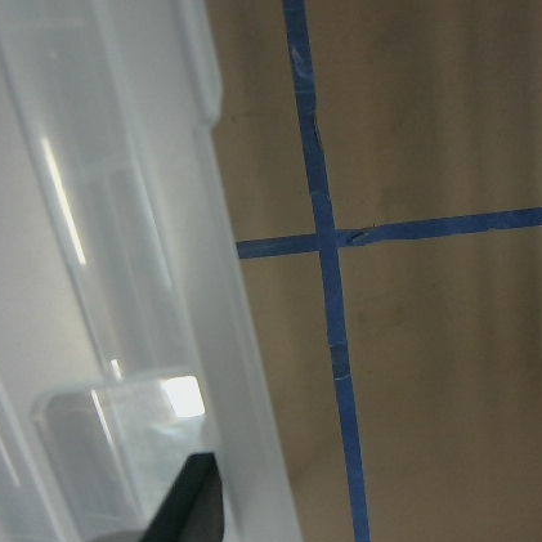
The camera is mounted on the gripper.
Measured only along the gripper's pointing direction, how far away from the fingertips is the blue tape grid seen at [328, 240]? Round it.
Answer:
16 centimeters.
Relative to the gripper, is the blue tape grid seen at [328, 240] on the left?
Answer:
Yes.
